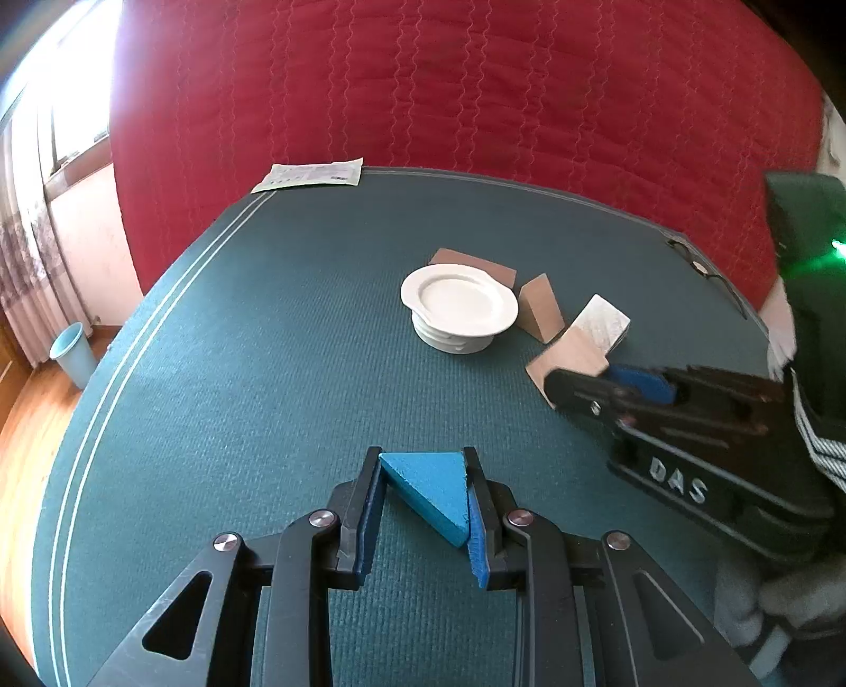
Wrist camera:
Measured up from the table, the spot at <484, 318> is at 0.02 m.
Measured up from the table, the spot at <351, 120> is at 0.08 m.
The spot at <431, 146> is 0.04 m above the table.
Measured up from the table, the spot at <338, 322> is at 0.00 m.
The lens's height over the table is 0.13 m.
